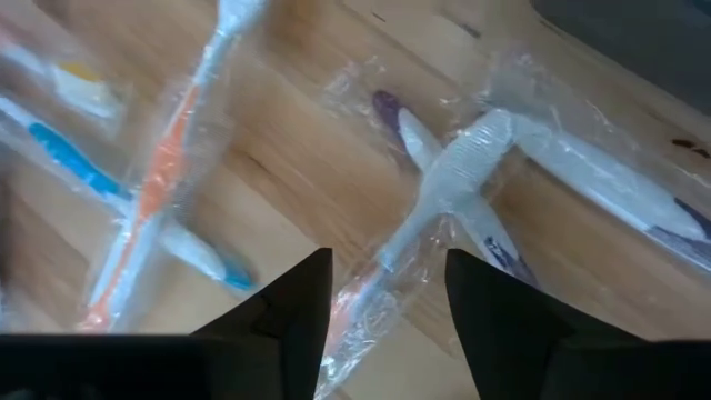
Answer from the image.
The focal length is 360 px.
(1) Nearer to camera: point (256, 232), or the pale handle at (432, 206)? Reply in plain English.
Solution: The pale handle at (432, 206).
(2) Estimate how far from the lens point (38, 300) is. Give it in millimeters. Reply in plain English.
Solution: Roughly 191 mm from the viewpoint.
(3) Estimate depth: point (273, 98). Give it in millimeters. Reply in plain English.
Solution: 138 mm from the camera.
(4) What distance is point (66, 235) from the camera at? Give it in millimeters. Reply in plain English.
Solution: It's 179 mm away.
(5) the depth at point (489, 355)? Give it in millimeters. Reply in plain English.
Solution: Around 78 mm.
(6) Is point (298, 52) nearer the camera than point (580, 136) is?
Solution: No
